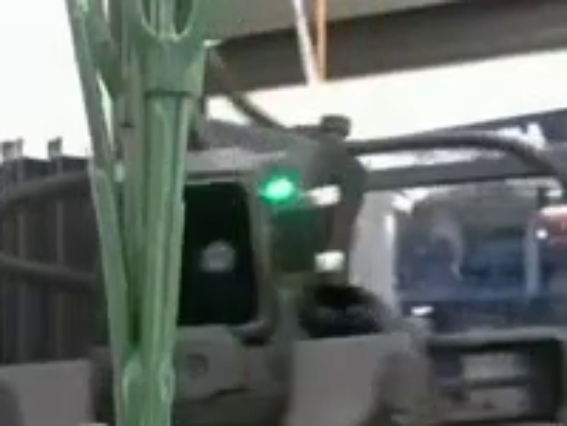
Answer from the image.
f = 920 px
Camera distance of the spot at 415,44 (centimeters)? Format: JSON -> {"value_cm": 340.2}
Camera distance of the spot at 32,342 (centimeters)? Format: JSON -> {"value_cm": 248.6}
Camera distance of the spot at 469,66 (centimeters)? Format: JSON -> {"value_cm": 337.2}
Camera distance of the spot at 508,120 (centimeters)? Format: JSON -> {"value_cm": 336.3}
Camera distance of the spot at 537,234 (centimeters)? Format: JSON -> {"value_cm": 353.5}
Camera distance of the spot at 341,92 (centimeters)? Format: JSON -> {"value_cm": 347.2}
